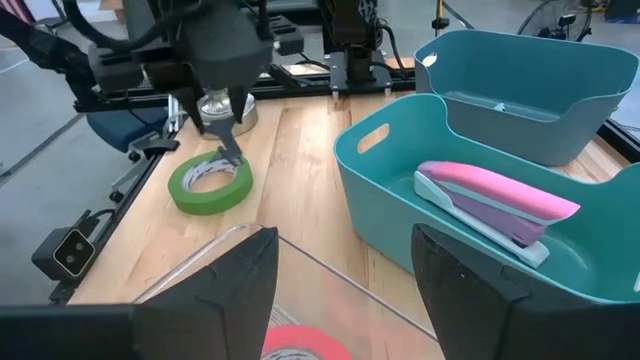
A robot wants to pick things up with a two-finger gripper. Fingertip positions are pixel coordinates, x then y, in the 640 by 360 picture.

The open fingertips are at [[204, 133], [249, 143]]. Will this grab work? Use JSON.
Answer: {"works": true}

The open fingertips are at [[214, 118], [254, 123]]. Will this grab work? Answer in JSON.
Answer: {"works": false, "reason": "misses"}

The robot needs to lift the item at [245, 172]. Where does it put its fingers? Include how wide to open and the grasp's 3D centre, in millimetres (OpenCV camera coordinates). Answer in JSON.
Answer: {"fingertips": [[211, 148], [246, 135]], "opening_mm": 53, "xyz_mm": [-127, -59, 471]}

